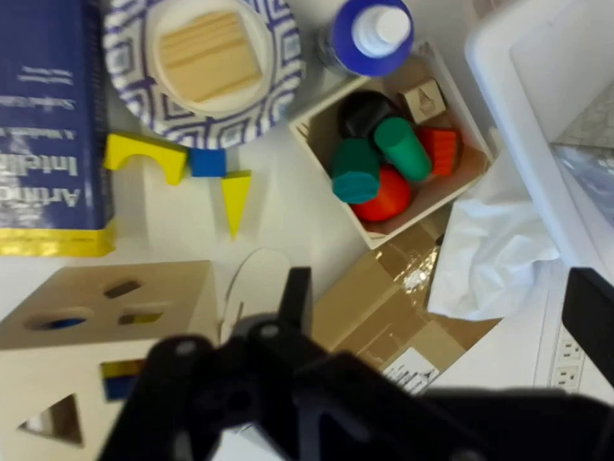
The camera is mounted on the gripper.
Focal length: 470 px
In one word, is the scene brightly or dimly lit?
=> Brightly
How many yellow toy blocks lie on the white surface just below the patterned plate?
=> Two yellow blocks
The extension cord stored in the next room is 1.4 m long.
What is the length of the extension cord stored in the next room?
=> 1.4 m
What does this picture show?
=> A robot gripper is over a white surface with toy blocks, a wooden shape-sorting box, a patterned plate, a blue book and some cardboard.
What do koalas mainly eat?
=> Koalas mainly eat eucalyptus leaves.
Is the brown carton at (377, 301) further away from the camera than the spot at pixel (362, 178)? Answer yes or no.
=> yes
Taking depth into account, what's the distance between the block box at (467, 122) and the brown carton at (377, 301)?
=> approximately 181 mm
